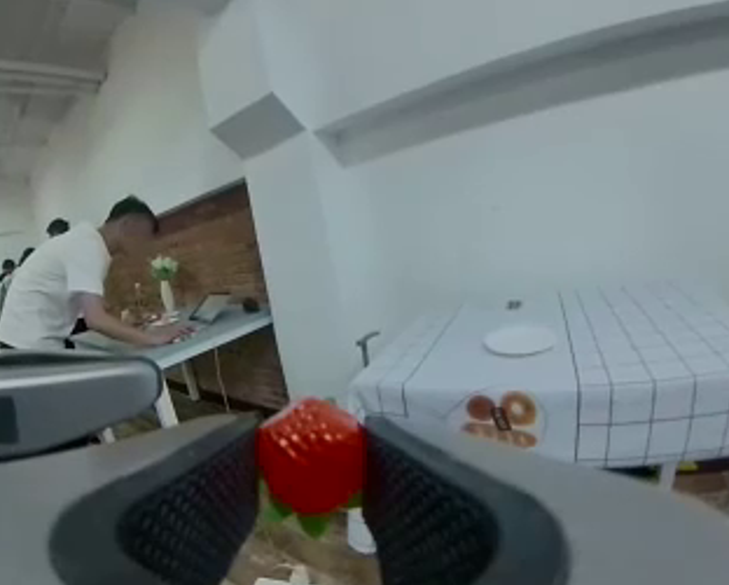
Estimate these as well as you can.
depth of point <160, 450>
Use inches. Approximately 3.2 in
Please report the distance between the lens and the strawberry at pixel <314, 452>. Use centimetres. Approximately 10.8 cm
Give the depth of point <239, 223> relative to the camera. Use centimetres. Approximately 161.8 cm
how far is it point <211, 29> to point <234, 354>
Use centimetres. Approximately 157.7 cm
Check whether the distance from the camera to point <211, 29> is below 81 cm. No
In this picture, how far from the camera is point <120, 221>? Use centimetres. Approximately 116.4 cm
